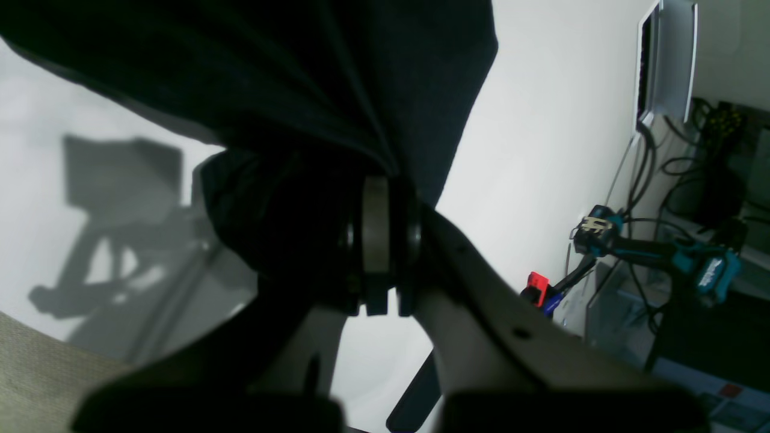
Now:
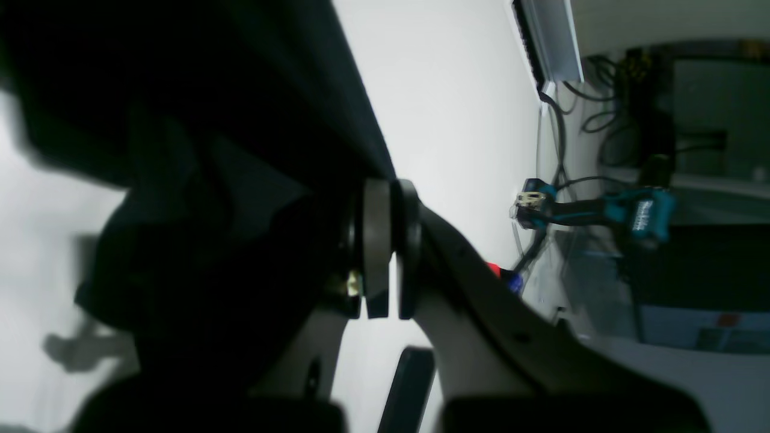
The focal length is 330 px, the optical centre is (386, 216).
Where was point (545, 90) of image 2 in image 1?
[642, 119]
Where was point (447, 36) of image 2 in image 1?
[585, 39]
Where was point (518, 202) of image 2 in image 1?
[582, 225]
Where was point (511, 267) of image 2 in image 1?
[555, 285]
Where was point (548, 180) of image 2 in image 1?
[616, 211]
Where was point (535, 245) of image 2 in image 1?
[581, 271]
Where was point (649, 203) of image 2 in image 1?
[720, 263]
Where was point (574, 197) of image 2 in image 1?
[629, 234]
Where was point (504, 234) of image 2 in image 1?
[558, 253]
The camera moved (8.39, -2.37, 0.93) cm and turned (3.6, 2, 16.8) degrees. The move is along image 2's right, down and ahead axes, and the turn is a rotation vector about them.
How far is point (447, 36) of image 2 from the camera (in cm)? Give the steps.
In image 1: (585, 39)
Lens distortion: small
Corrected for the turn = (585, 39) rotated by (-3.6, -2, -16.8) degrees = (510, 22)
Shift in x = 510 - 447 = 63 px
Pixels from centre = 510 - 386 = 124 px
Depth = (focal length × move right - pixels from centre × move ahead) / shift = (330 × 8.39 - 124 × 0.93) / 63 = (2768.7 - 115.32) / 63 = 2653.38 / 63 = 42.1 cm
